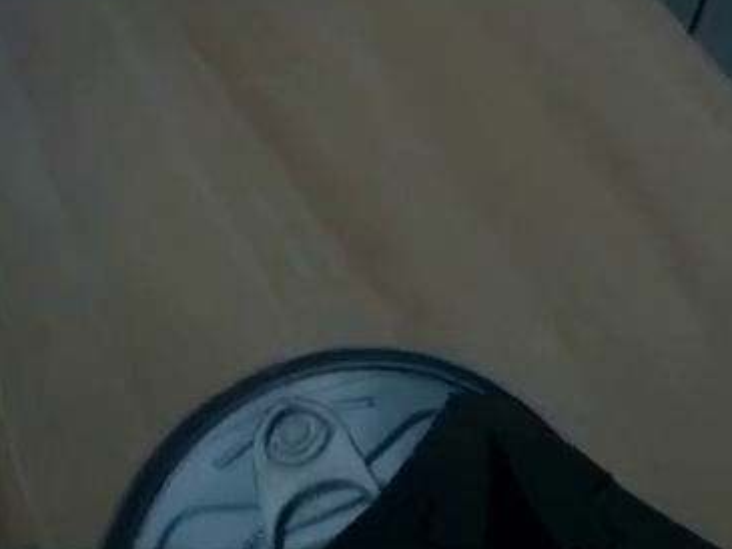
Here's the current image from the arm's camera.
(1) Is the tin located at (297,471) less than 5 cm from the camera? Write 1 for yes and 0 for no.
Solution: 0
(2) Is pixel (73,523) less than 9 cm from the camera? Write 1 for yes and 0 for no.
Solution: 0
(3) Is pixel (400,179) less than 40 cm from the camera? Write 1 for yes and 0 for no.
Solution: 1
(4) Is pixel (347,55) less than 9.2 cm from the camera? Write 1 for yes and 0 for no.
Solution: 0
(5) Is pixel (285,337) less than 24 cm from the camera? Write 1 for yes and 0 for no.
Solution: 1
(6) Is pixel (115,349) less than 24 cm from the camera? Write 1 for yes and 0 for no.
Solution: 1
